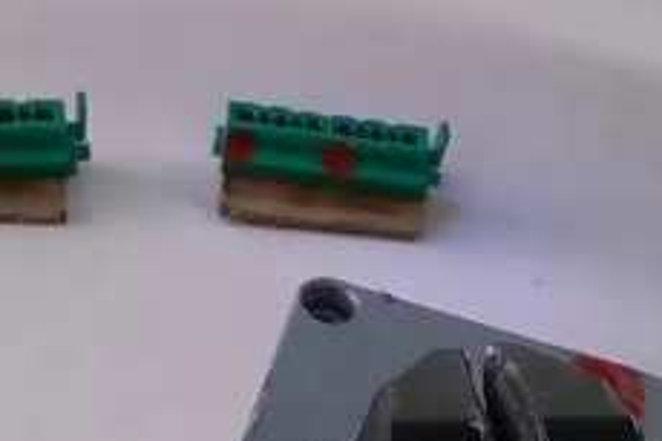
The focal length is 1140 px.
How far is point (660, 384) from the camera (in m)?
0.15
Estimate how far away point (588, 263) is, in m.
0.26
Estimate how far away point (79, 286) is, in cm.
22.1
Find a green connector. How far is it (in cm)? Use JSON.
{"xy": [283, 142], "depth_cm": 23.8}
